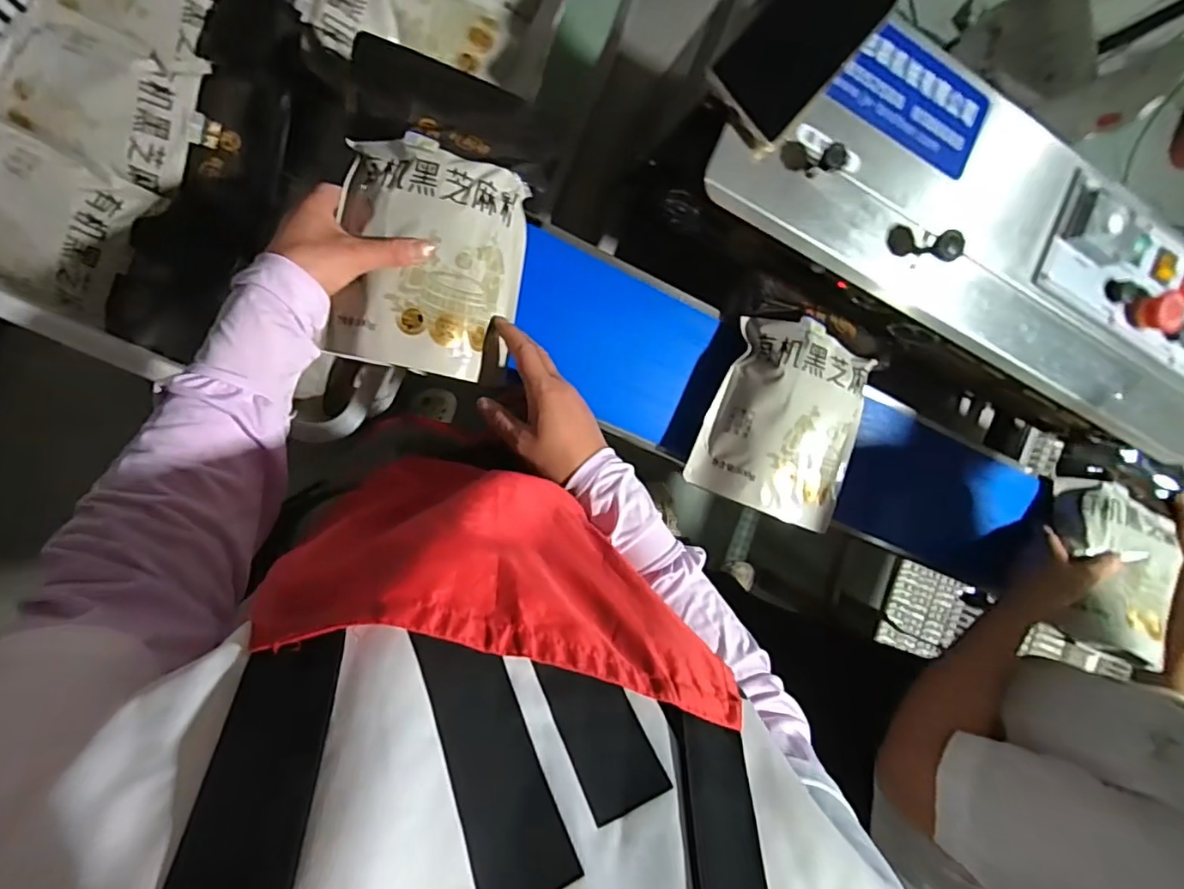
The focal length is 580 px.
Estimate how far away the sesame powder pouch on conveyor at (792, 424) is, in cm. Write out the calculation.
Edges: (821, 324), (749, 508)
Actual size ≈ 18.6 cm
Apparent size = √((821 - 749)² + (508 - 324)²) = 198 px
Distance = focal length · actual size / apparent size = 580 · 18.6 / 198 = 54.5 cm
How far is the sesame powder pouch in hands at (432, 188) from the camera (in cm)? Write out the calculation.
Edges: (446, 64), (412, 371)
Actual size ≈ 24.7 cm
Apparent size = √((446 - 412)² + (371 - 64)²) = 309 px
Distance = focal length · actual size / apparent size = 580 · 24.7 / 309 = 46.4 cm
